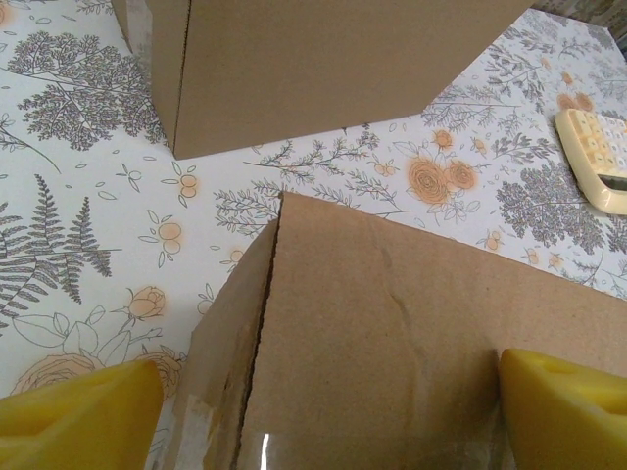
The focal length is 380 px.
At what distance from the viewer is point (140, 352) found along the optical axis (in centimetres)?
20.2

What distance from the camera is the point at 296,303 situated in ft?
0.234

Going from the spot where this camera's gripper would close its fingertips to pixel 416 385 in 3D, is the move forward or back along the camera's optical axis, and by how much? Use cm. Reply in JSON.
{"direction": "back", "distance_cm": 1.7}

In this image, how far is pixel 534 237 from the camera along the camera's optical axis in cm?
35.6

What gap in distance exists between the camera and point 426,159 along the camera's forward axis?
1.115 feet

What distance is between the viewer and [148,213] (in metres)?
0.230

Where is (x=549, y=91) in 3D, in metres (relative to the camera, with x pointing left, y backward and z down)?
(-0.288, -0.468, -0.179)

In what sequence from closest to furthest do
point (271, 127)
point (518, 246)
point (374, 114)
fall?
point (271, 127) < point (374, 114) < point (518, 246)

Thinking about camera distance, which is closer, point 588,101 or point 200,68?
point 200,68

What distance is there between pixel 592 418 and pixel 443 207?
0.910ft

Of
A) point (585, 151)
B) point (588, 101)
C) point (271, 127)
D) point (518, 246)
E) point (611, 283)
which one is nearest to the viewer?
point (271, 127)

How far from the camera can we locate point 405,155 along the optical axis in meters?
0.331

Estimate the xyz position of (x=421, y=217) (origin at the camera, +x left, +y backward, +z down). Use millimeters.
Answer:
(-86, -312, -15)

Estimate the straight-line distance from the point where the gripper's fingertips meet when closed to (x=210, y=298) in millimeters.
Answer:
147

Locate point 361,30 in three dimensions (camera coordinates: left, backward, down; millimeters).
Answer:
(-23, -199, -107)

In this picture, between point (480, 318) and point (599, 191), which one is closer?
point (480, 318)

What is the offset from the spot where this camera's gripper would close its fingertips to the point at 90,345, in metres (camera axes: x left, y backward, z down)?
(0.118, -0.101, 0.022)

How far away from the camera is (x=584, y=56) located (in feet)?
1.780

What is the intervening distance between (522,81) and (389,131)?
0.237m

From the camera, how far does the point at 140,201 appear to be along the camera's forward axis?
0.758 feet

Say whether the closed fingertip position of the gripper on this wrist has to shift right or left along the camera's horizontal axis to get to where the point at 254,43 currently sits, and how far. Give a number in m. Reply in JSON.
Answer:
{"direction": "left", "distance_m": 0.031}

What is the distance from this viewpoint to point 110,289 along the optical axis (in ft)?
0.680

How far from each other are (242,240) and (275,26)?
0.127m

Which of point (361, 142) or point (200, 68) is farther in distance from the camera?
point (361, 142)

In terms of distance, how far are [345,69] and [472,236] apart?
7.17 inches

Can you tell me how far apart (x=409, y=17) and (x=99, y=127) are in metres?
0.197

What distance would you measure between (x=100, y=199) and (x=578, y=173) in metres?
0.452
